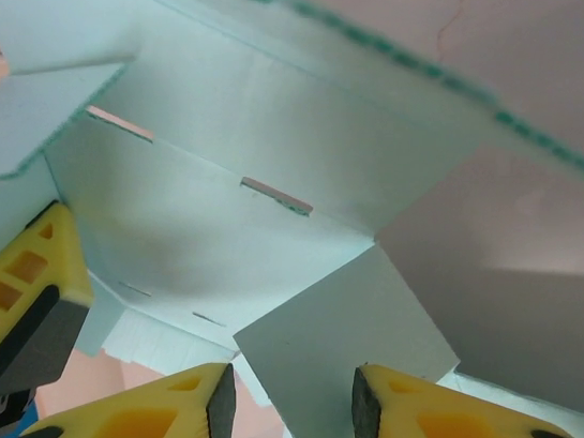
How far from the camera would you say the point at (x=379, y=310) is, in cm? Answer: 11 cm.
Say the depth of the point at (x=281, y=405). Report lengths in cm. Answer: 10 cm.
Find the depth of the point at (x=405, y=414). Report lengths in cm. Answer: 7 cm.
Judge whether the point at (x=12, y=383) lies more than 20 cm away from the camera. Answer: No.
